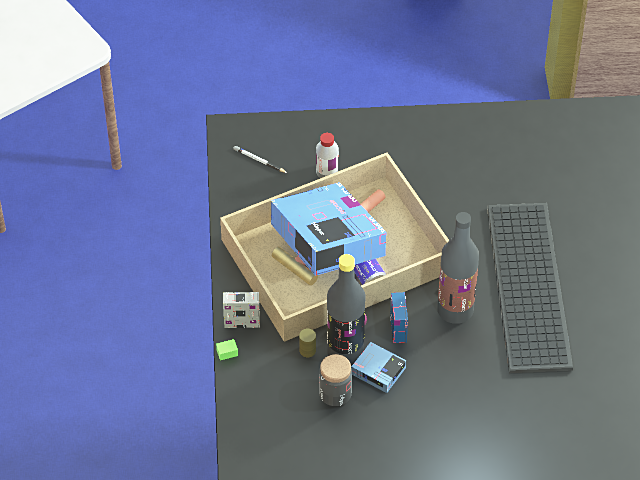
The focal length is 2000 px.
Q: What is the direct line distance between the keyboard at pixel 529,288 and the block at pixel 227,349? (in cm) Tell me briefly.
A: roughly 65cm
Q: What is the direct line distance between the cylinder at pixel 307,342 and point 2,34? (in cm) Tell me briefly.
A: roughly 169cm
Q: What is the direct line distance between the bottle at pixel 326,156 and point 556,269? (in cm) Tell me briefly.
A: roughly 55cm
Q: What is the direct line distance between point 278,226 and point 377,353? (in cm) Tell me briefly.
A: roughly 36cm
